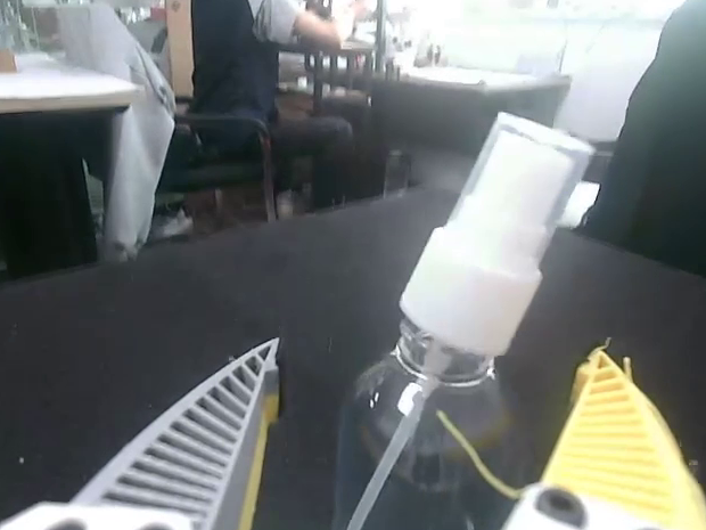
depth to pixel 690,109 - 53.3 centimeters
depth to pixel 72,169 - 124.4 centimeters
pixel 7,210 depth (from camera) - 122.6 centimeters
pixel 349,141 behind pixel 665,358 (depth) - 176.7 centimeters
camera depth of pixel 196,377 - 26.2 centimeters
pixel 367,219 depth from viewpoint - 48.2 centimeters
real distance pixel 72,169 to pixel 196,377 - 118.8 centimeters
